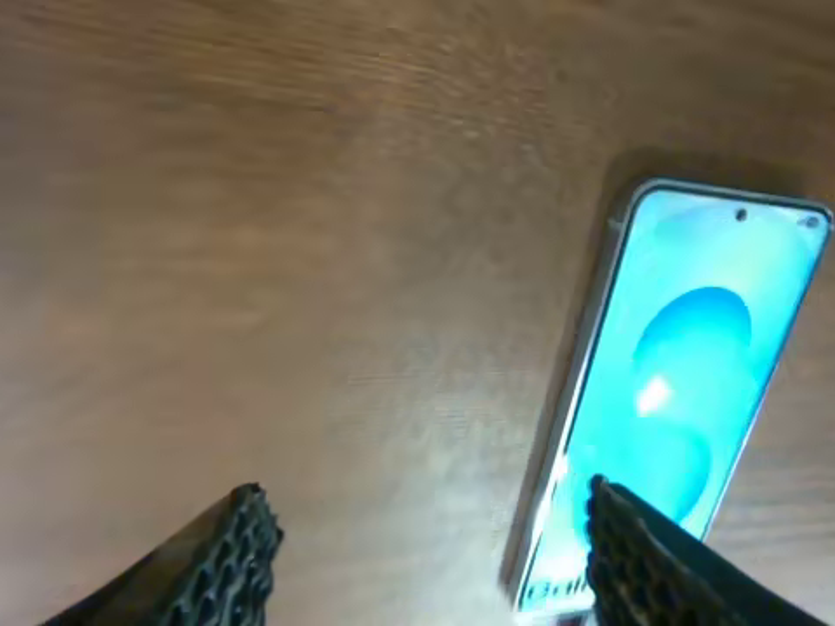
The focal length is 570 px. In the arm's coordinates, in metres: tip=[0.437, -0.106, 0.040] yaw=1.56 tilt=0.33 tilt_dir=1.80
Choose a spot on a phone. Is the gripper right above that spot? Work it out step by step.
Phone: at (710, 253)
Spot straight below the gripper: (367, 373)
Offset right in the image ≈ 0.093 m
Offset up in the image ≈ 0.027 m
Image right, in the arm's axes = (cos(yaw), sin(yaw)) = (cos(1.56), sin(1.56)) = (0.011, 1.000)
Image up, in the arm's axes = (-sin(yaw), cos(yaw)) = (-1.000, 0.011)
Move = offset right × image right + offset up × image up = 0.093 × (0.011, 1.000) + 0.027 × (-1.000, 0.011) = (-0.026, 0.093) m
New position = tip + move = (0.437, -0.106) + (-0.026, 0.093) = (0.411, -0.013) m
Length of the move = √((-0.026)² + 0.093²) = 0.097 m
Lined up (within 0.02 m)? 0.097 ≥ 0.02, so no
